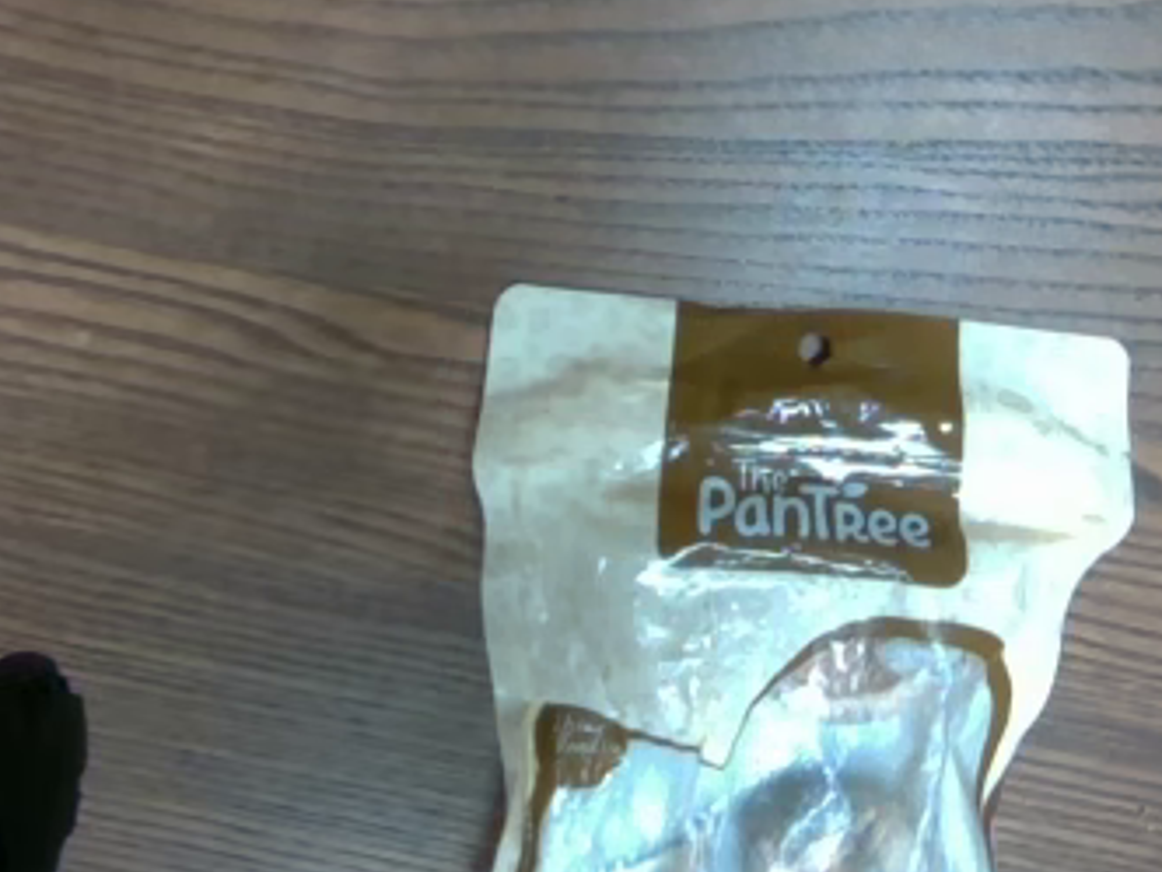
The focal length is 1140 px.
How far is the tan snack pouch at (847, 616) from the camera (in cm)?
27.6
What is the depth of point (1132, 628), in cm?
28.5
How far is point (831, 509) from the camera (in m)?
0.260
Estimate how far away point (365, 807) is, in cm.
28.4
